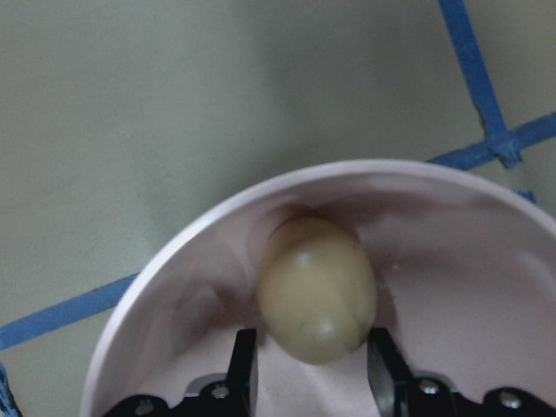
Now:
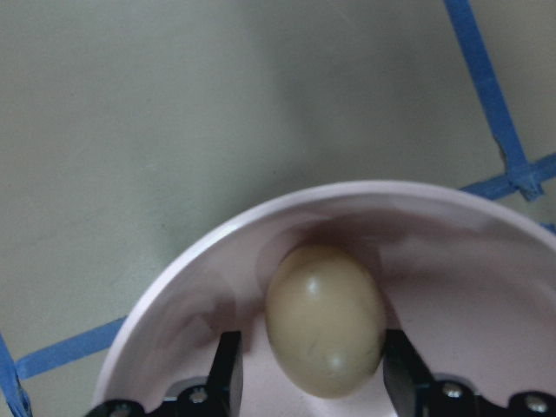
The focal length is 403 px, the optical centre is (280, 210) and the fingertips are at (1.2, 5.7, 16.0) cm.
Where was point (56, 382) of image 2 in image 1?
[32, 353]
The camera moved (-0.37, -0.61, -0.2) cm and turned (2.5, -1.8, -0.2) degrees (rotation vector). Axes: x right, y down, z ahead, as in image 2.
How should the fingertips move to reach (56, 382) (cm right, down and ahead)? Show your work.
Same point in image 1: (32, 353)
Lens distortion: small
Corrected for the turn = (32, 353) rotated by (-2.5, 1.8, 0.2) degrees = (45, 369)
Disparity in y = 369 - 382 = -13 px
Pixels from centre = 369 - 210 = 159 px
Depth = (focal length * move down - pixels from centre * move ahead) / disparity = (403 * (-0.61) - 159 * (-0.2)) / (-13) = (-245.83 - (-31.8)) / (-13) = -214.03 / (-13) = 16.5 cm
Right of the camera = (x - centre x) * depth / focal length = (56 - 280) * 16.5 / 403 = -9.2 cm
Down from the camera = (y - centre y) * depth / focal length = (382 - 210) * 16.5 / 403 = 7.0 cm
From the fingertips = (right, down, depth) - fingertips = (-9.2, 7.0, 16.5) - (1.2, 5.7, 16.0) = (-10.4, 1.3, 0.5) cm
If I closed now, would that point be between the fingertips? no
